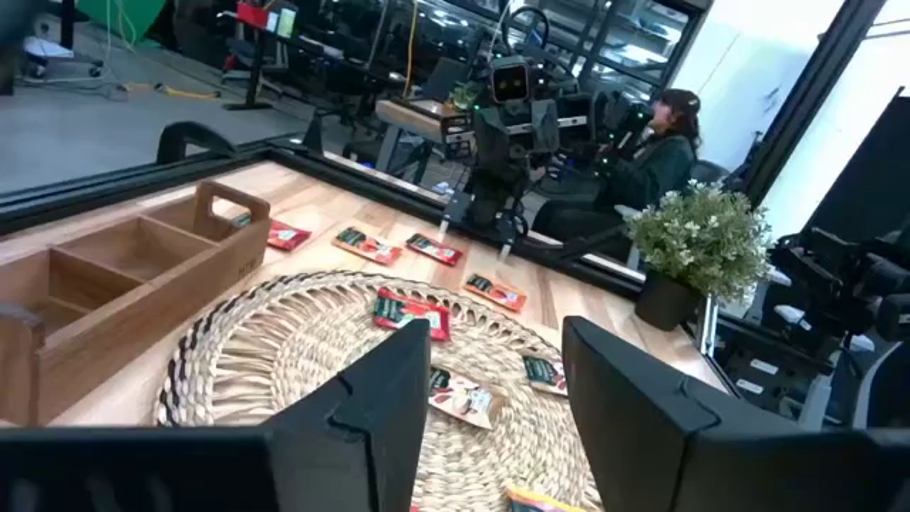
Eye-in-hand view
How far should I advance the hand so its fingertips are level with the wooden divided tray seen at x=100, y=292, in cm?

19.1 centimetres

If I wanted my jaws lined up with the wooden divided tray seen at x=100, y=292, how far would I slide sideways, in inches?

10.2 inches to the left

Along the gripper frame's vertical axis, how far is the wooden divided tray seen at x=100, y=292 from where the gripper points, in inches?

2.9 inches down

